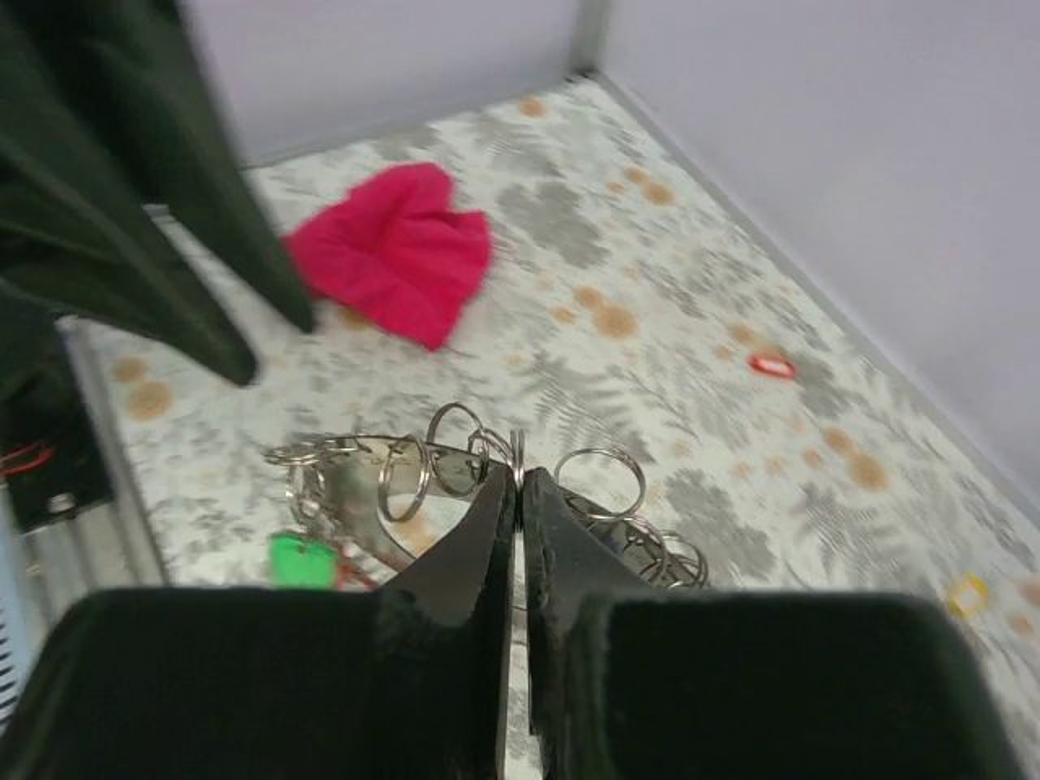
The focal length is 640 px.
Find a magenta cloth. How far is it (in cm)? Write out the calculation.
Position in the image: (387, 252)
Endpoints: (333, 207), (480, 283)
Span in the image = √((480 - 333)² + (283 - 207)²) = 165 px
True span ≈ 15.8 cm
Depth = focal length × true span / span in the image = 640 × 15.8 / 165 = 61.3 cm
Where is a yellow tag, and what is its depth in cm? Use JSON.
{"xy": [969, 593], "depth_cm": 56.6}
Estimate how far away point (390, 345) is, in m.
0.623
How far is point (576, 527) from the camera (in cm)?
10.2
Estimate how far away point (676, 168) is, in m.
0.824
